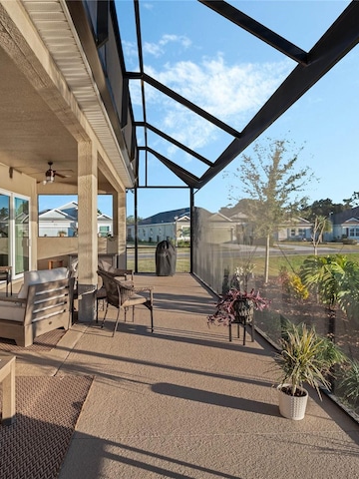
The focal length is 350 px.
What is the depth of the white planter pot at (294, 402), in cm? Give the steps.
Endpoints: (290, 384), (290, 420)
Real span ≈ 26.0 cm
Span in the image = 420 - 384 = 36 px
Distance = focal length * real span / span in the image = 350 * 26.0 / 36 = 252.8 cm
